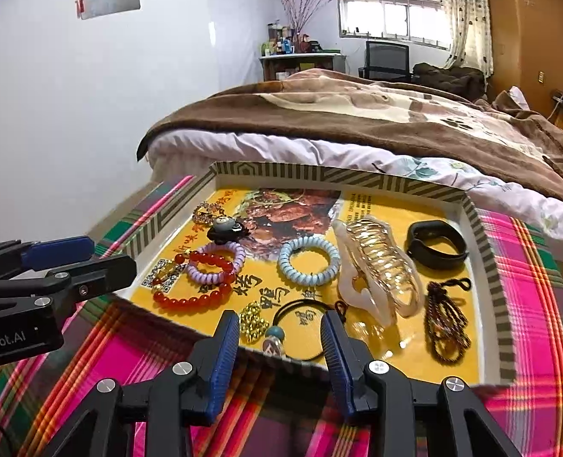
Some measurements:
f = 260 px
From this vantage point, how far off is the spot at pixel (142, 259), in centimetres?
23.8 centimetres.
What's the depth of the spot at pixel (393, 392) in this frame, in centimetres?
6.1 centimetres.
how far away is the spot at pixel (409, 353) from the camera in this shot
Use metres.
0.150 metres.
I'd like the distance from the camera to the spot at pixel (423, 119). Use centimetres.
79.1 centimetres.
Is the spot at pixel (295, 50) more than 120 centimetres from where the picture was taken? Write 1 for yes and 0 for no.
1
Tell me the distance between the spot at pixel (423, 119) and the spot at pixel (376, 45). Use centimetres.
186.5 centimetres.
